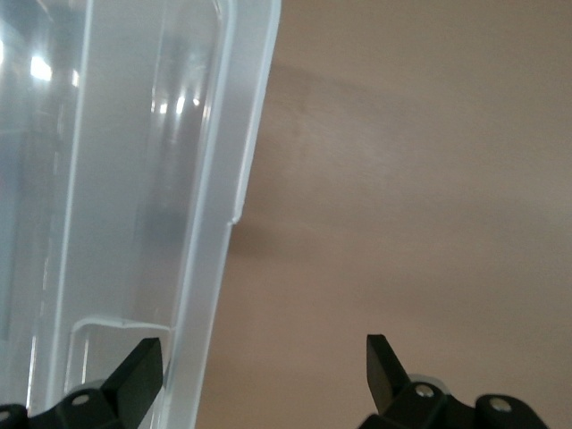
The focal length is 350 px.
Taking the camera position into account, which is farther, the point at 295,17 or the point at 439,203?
the point at 439,203

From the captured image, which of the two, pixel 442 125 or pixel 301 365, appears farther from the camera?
pixel 301 365

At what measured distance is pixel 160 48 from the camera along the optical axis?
0.265 metres

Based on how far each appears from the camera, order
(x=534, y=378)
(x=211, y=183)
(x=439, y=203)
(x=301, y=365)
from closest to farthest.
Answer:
(x=211, y=183), (x=439, y=203), (x=301, y=365), (x=534, y=378)

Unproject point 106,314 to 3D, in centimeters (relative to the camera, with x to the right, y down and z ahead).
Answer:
(-15.8, 8.6, 30.0)

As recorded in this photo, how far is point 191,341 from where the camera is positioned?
0.560ft

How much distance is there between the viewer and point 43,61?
0.263 metres

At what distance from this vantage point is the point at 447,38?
294 mm

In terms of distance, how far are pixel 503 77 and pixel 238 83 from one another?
27.0 centimetres

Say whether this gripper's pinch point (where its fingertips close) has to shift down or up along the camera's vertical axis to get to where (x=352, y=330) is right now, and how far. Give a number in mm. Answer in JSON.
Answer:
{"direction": "down", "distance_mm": 56}

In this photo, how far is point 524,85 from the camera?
0.310 m

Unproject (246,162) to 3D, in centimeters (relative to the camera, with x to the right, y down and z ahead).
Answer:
(-2.0, -2.6, 16.6)

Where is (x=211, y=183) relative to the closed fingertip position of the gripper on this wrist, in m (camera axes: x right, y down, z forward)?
(-0.026, -0.075, 0.000)

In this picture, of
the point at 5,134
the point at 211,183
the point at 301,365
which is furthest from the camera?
the point at 301,365

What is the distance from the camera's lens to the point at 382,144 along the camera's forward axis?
1.015 feet

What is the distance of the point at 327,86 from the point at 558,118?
0.222 metres

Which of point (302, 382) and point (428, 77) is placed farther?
point (302, 382)

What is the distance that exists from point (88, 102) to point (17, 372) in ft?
0.821

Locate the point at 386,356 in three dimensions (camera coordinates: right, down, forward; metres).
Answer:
(0.036, 0.052, 0.127)

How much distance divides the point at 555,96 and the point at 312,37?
0.231 metres

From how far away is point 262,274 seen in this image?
326mm

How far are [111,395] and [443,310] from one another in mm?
329

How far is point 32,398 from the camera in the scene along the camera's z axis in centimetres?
31.6

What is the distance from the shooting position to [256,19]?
0.154 metres

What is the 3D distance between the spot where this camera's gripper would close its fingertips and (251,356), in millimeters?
199

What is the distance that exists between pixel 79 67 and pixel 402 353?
0.394m

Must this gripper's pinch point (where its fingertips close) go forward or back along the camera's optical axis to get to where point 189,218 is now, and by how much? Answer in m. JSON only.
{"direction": "forward", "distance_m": 0.133}
